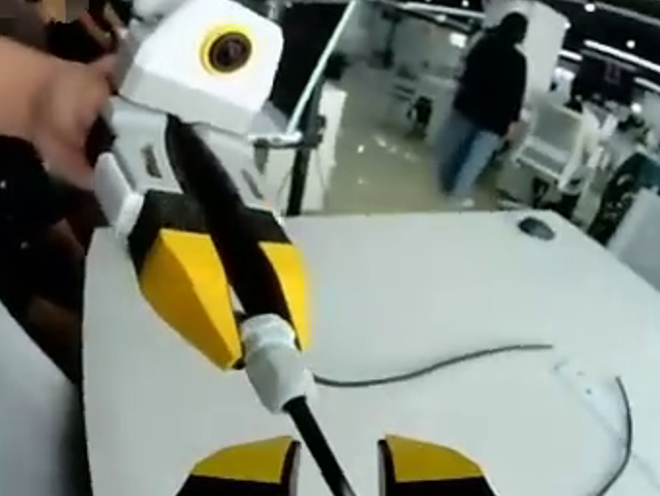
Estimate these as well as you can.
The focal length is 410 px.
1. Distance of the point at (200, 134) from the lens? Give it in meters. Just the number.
0.183
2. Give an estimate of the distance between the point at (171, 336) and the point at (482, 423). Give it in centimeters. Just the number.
36.3
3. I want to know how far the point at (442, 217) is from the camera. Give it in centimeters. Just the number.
87.4
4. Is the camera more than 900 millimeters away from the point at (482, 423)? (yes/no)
No
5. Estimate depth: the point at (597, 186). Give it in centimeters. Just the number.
295.2
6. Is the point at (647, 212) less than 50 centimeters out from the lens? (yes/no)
No
